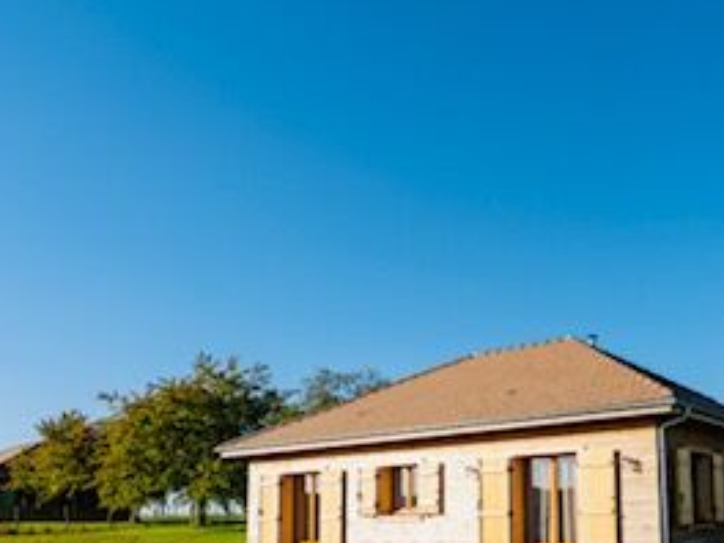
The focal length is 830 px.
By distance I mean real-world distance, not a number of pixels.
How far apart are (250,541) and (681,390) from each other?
393 inches

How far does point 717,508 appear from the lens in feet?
46.4

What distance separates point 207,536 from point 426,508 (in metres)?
15.7

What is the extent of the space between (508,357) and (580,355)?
6.89ft

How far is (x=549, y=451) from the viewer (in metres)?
13.6

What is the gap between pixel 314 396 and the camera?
50.6m

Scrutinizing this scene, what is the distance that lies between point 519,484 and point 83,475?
30.3 metres

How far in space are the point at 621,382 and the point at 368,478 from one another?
551cm

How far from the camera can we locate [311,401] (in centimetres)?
5024

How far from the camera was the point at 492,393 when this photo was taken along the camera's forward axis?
16.0 m

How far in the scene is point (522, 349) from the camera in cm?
1873

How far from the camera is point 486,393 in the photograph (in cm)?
1611

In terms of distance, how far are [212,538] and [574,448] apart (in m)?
17.3

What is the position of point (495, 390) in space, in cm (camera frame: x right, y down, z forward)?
(270, 242, 1610)

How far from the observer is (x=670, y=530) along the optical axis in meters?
12.1

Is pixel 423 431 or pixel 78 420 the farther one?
pixel 78 420

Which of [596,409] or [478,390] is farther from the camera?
[478,390]

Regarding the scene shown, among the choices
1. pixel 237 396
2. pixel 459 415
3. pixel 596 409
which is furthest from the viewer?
pixel 237 396

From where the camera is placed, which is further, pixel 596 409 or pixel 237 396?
pixel 237 396

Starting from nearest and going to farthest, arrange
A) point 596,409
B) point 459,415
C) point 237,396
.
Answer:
point 596,409, point 459,415, point 237,396

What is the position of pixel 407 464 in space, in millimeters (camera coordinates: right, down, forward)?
(940, 3810, 15883)

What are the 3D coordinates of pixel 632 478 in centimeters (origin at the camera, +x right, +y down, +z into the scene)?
(433, 334, 1248)

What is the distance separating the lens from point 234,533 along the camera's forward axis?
29.4 m
